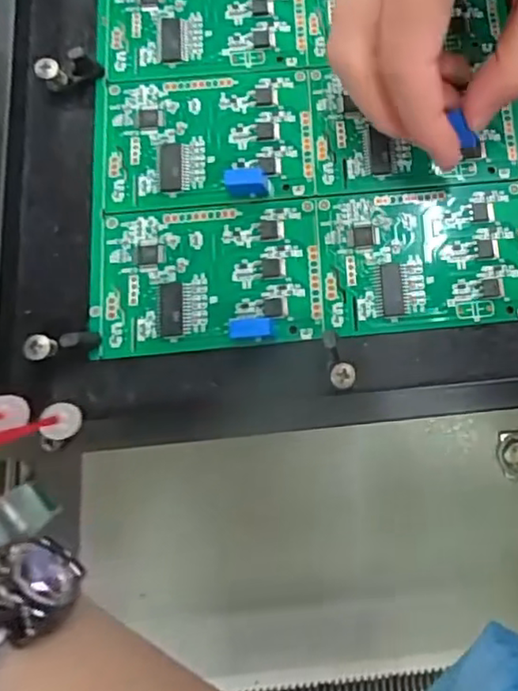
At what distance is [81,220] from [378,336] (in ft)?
0.370

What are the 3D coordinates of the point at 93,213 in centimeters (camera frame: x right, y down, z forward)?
(-5.5, -4.9, 22.6)

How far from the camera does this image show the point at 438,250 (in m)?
0.197

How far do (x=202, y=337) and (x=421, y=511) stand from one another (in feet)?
0.507

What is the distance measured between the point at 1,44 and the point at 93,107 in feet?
0.138

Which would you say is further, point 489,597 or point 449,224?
point 489,597

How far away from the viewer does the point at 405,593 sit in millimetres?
299

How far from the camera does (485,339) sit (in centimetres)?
19.3

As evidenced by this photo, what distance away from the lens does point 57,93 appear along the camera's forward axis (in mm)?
228

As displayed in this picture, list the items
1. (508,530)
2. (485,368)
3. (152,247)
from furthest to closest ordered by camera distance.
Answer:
(508,530)
(152,247)
(485,368)

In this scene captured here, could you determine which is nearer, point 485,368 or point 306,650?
point 485,368

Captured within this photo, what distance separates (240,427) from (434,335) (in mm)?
69

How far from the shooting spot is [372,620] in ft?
0.984

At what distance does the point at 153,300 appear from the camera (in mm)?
219

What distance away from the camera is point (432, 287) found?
19.7cm

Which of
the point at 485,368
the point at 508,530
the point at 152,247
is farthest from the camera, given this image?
the point at 508,530

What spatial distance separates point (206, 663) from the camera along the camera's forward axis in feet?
1.039

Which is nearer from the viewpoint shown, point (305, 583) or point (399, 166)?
point (399, 166)

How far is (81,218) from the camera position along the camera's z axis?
0.747 feet

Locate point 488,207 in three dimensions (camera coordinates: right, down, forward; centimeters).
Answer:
(8.1, -4.8, 19.4)

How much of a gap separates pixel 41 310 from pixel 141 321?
34 millimetres

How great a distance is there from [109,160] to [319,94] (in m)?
0.079

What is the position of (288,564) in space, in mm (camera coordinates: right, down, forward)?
(19, 99, 311)
